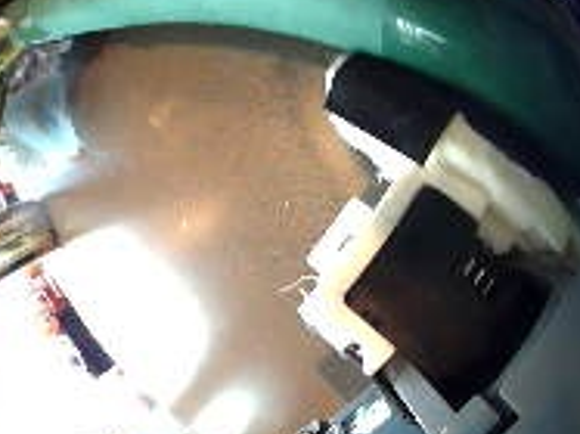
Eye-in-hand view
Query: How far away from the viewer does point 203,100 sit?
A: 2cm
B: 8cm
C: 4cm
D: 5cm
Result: B
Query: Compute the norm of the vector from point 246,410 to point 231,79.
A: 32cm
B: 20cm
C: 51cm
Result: B
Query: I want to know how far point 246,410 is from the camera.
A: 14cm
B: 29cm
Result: A
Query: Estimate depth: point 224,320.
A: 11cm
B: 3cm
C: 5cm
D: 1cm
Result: A
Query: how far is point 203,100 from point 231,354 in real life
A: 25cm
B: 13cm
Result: B
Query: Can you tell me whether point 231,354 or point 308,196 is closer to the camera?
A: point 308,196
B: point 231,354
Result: A
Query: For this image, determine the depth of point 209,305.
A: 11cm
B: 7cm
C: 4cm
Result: A
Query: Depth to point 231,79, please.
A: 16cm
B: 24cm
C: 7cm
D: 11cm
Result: C
